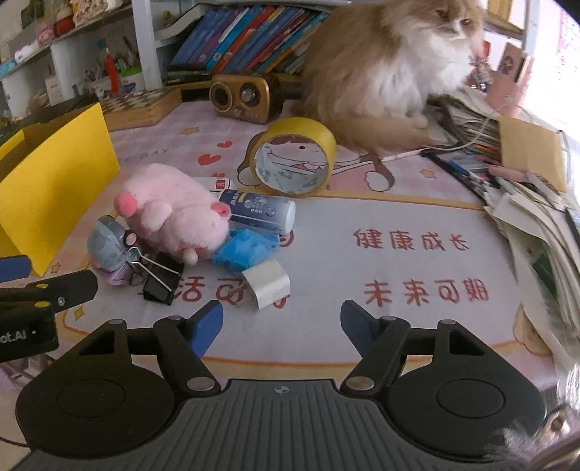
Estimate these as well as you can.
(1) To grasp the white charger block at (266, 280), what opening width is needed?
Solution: Looks like 2.9 centimetres.
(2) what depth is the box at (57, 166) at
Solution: The depth is 22.9 centimetres.
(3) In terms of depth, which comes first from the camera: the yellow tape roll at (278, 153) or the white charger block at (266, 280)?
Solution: The nearer one is the white charger block.
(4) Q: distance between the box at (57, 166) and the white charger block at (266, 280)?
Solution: The distance is about 27.8 centimetres.
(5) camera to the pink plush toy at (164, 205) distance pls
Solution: The pink plush toy at (164, 205) sits about 20.3 centimetres away.
